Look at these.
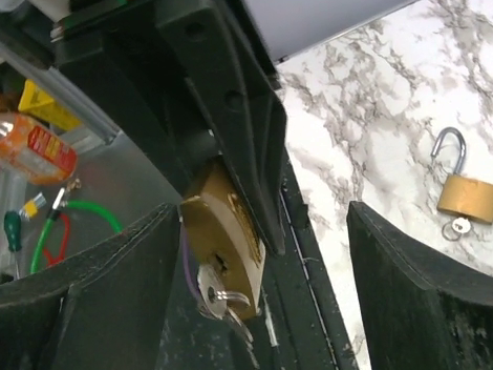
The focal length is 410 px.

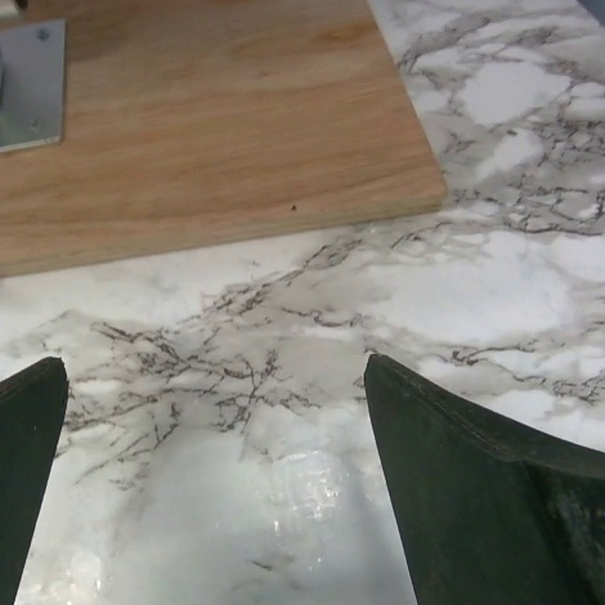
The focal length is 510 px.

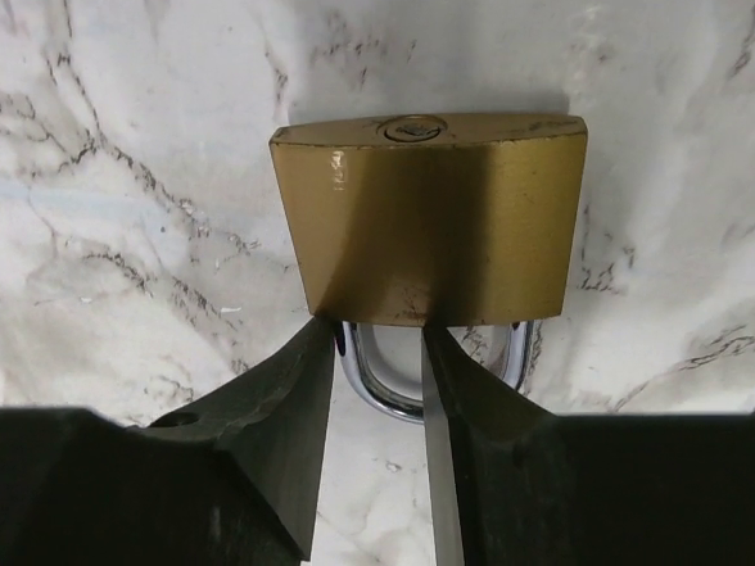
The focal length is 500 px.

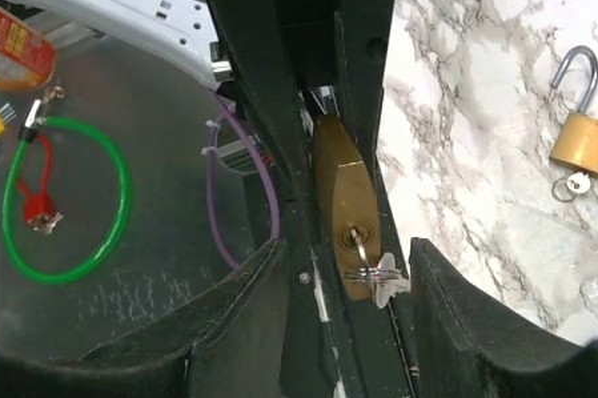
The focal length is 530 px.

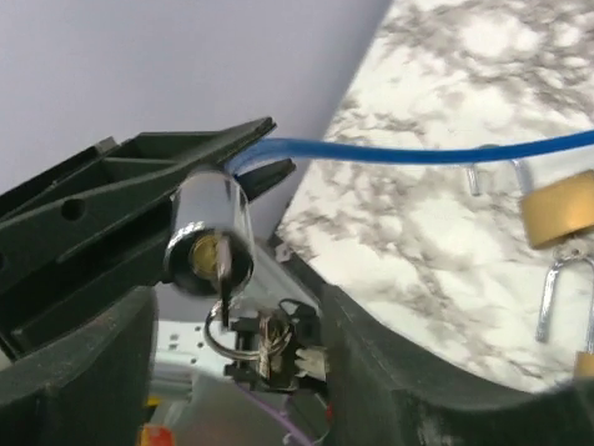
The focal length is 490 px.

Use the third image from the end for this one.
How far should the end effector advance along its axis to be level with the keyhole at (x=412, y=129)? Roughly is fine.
9 millimeters.
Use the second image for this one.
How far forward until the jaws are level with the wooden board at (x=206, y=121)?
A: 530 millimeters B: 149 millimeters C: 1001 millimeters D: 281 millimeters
B
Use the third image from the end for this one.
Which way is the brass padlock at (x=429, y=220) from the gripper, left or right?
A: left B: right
B
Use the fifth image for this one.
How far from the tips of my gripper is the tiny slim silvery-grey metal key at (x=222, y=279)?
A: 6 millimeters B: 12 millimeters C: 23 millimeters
C
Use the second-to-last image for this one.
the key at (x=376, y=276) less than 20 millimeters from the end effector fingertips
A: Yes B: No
B
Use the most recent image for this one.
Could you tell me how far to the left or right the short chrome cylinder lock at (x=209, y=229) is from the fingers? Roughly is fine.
6 millimeters to the left.
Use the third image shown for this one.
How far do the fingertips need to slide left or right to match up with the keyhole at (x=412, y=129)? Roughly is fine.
9 millimeters to the right.
